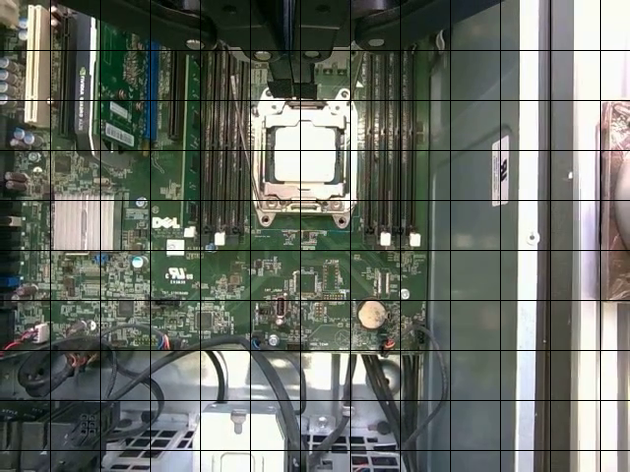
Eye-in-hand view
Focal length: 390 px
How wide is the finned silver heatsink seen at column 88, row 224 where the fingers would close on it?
47 mm
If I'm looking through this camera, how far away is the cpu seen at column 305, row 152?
283 mm
